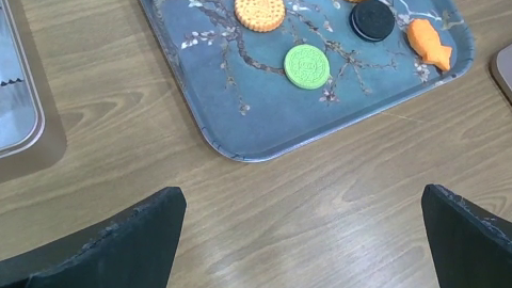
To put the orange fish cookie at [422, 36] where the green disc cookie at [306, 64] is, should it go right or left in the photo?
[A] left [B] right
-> A
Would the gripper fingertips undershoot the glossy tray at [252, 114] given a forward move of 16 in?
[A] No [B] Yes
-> A
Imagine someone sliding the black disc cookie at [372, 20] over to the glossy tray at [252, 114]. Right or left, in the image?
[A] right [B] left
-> B
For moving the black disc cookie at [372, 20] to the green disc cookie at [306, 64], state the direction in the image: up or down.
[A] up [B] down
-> B
